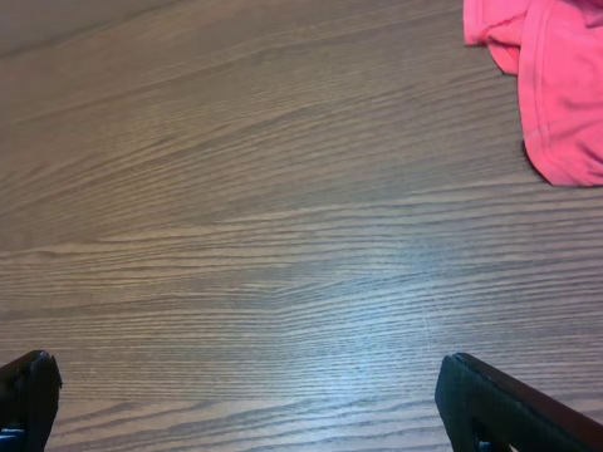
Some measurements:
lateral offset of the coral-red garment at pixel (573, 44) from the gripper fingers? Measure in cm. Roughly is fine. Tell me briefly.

Something like 28 cm right.

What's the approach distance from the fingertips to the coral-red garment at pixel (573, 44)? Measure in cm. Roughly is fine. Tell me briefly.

About 31 cm, forward only.

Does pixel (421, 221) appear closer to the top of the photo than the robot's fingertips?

Yes.

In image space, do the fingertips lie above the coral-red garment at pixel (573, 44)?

No.

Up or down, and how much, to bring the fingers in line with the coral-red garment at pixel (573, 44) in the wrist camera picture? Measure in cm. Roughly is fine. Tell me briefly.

7 cm up.

